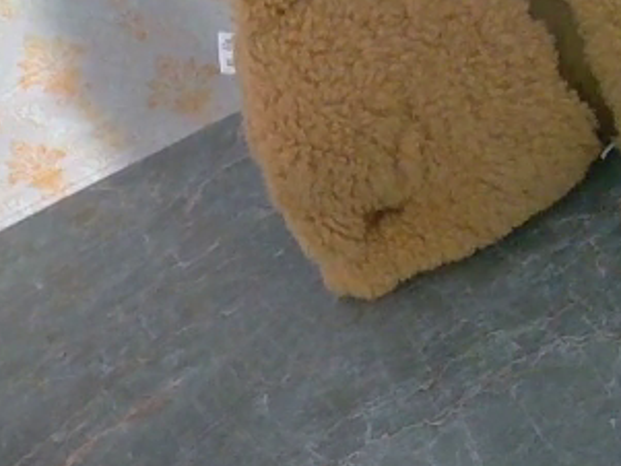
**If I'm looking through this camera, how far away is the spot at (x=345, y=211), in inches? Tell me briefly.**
That's 13.3 inches.

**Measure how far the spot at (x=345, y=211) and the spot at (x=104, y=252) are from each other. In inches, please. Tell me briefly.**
roughly 10.6 inches

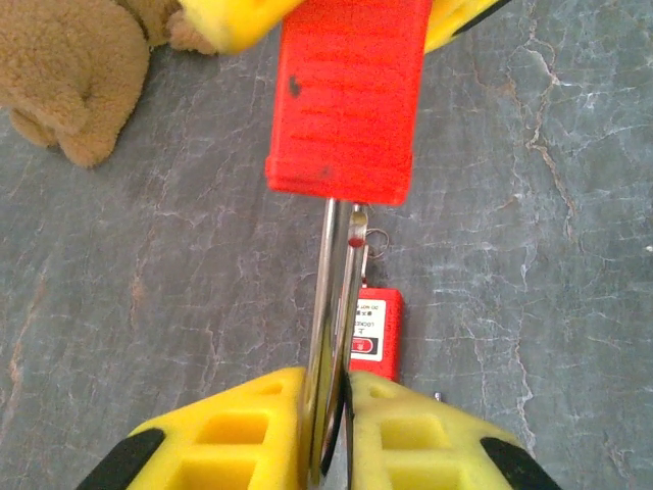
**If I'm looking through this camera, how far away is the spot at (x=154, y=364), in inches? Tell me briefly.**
That's 10.1 inches.

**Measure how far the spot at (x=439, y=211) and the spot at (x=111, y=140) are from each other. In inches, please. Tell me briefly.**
roughly 11.5 inches

